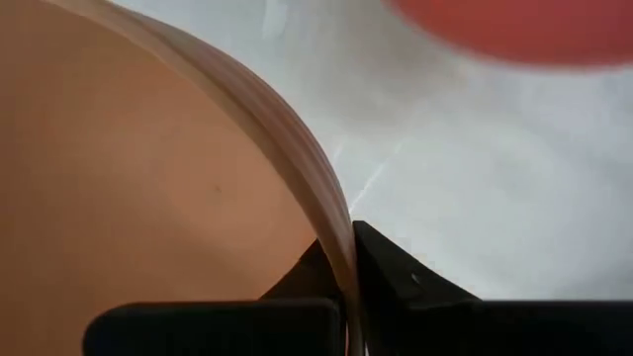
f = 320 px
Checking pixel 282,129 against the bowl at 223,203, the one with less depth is pixel 282,129.
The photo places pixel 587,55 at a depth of 149 mm.
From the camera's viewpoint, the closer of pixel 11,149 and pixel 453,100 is pixel 11,149.
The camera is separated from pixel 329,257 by 76 mm.
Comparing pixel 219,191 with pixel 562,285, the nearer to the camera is pixel 219,191.
